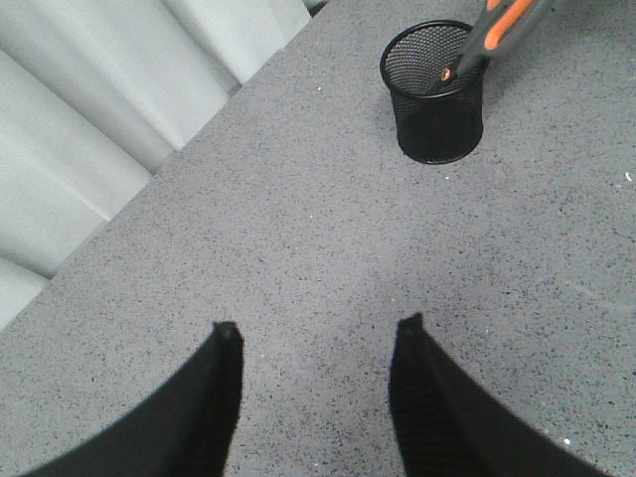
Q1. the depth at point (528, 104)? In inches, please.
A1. Approximately 18.5 inches.

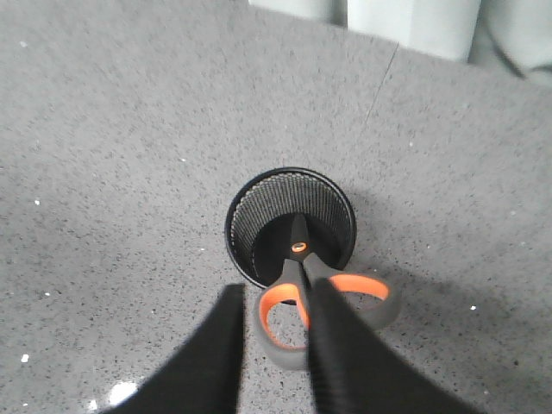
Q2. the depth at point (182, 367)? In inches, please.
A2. Approximately 3.1 inches.

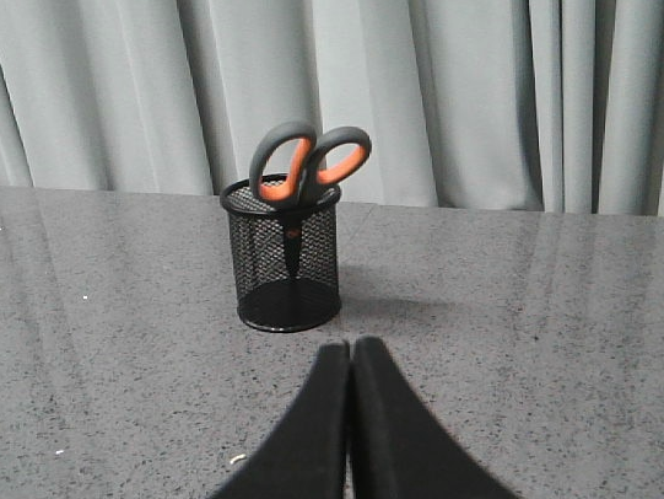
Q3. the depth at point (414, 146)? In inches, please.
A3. Approximately 26.7 inches.

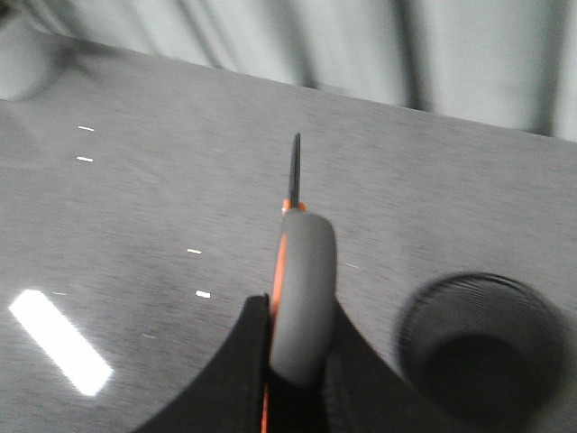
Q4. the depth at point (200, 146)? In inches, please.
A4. Approximately 22.5 inches.

